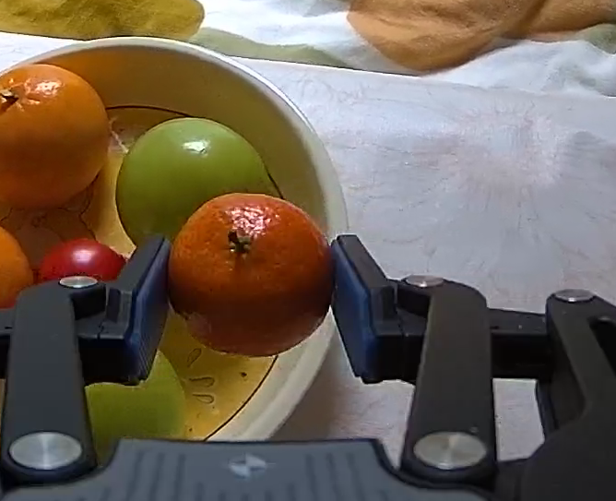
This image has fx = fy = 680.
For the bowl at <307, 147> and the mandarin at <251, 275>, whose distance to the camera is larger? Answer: The bowl, it's more distant.
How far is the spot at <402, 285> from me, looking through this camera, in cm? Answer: Roughly 11.1 cm from the viewpoint.
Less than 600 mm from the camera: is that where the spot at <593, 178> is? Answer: Yes.
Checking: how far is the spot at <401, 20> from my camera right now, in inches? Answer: That's 21.0 in.
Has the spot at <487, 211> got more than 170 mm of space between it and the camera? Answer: Yes.
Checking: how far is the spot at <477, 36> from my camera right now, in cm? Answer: Looks like 52.7 cm.
